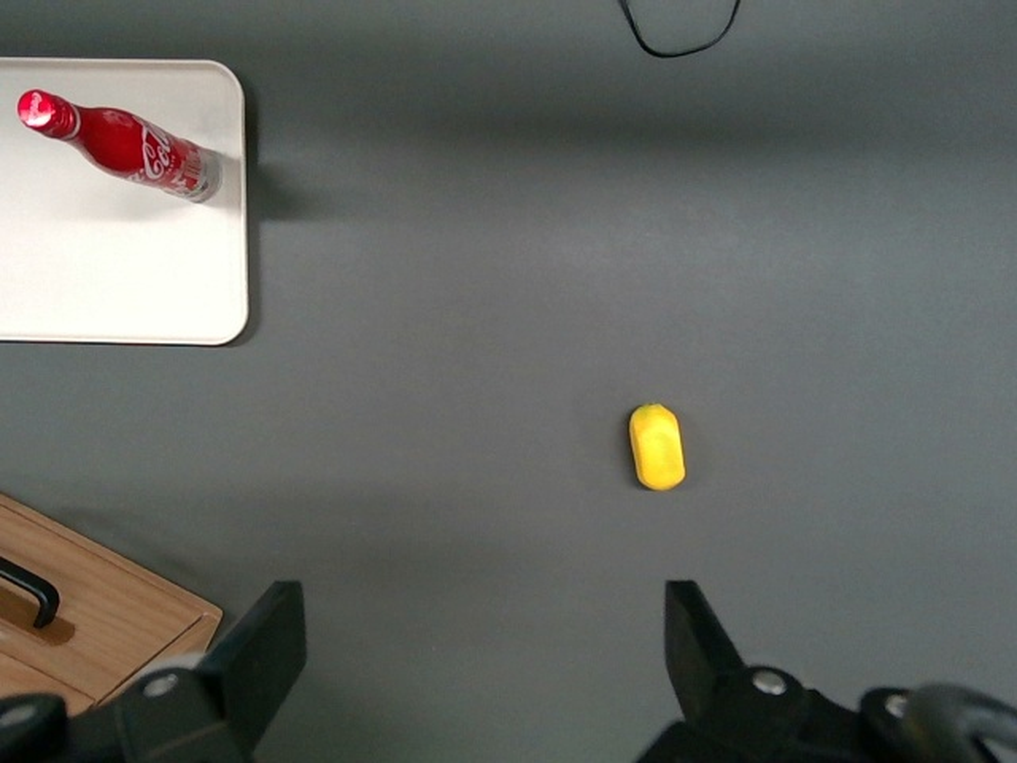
Q1. Depth comparison between the wooden two-drawer cabinet and the coke bottle: which is farther?
Options: the coke bottle | the wooden two-drawer cabinet
A1. the wooden two-drawer cabinet

Q2. How far off is the wooden two-drawer cabinet at x=94, y=619 from the tray at x=112, y=253?
Options: 61 centimeters | 34 centimeters
A2. 34 centimeters

Q3. Determine whether the yellow lemon is narrower than 2 centimeters.
Options: Yes | No
A3. No

Q4. I'd like to know the distance between the yellow lemon at x=657, y=447 and the coke bottle at x=121, y=140.
Options: 50 centimeters | 72 centimeters
A4. 50 centimeters

Q5. Compute the depth of the yellow lemon in camera coordinates.
Options: 119 centimeters | 26 centimeters | 55 centimeters
A5. 55 centimeters

